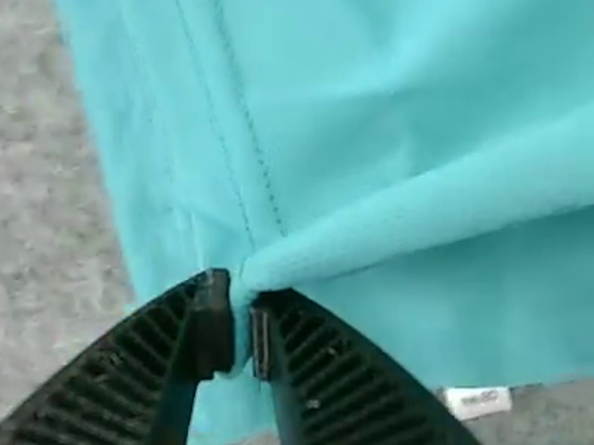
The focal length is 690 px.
**Is it the case that the point at (x=303, y=164) is closer to the camera than the point at (x=88, y=410)? Answer yes or no.**
No.

**Checking: how far is the point at (x=258, y=5) from my camera right now, in inches? Digits only.**
5.0

**Which object lies further away from the lens, the point at (x=191, y=256) or the point at (x=199, y=327)?**
point at (x=191, y=256)

**Seen from the camera, which is farther off, the point at (x=111, y=424) or the point at (x=85, y=295)?**
point at (x=85, y=295)

**Distance of the point at (x=199, y=327) relative to the point at (x=191, y=256), in inches? Digits only.**
1.0

**Could you work out the distance between the point at (x=258, y=5) and the point at (x=88, y=410), in inches? Digits only.**
3.0

